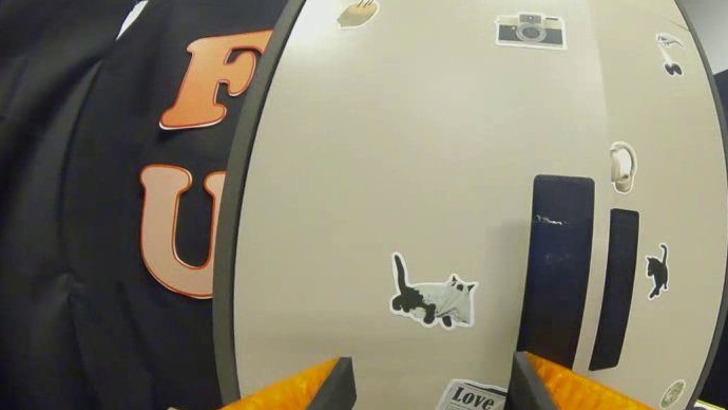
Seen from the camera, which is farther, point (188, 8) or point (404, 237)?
point (188, 8)

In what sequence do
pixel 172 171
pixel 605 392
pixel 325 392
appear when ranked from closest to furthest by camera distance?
pixel 605 392
pixel 325 392
pixel 172 171

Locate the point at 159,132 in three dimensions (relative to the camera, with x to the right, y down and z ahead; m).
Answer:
(-0.524, -0.200, 0.723)

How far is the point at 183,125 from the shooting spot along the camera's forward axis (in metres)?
0.724

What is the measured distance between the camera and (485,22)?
0.244 m

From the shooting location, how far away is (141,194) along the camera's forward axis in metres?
0.721

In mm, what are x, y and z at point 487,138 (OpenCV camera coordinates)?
(88, -55, 228)

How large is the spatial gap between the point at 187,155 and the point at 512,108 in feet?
2.395

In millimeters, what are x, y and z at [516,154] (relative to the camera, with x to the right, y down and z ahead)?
(109, -42, 223)

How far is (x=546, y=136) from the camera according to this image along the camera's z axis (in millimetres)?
223

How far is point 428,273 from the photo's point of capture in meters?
0.220

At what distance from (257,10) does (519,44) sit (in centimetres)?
77.5

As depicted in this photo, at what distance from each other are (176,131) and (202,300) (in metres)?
0.455

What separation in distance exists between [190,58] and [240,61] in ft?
0.523

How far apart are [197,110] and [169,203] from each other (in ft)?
0.837

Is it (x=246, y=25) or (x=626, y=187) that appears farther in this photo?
(x=246, y=25)

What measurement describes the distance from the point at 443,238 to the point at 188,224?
684 mm

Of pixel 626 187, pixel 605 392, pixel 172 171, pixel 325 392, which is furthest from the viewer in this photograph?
pixel 172 171

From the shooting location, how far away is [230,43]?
0.726 m

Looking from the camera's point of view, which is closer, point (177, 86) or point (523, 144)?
point (523, 144)

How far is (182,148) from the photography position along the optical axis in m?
0.722

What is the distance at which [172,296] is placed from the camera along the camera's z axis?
721 mm

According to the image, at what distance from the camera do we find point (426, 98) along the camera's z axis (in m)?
0.240
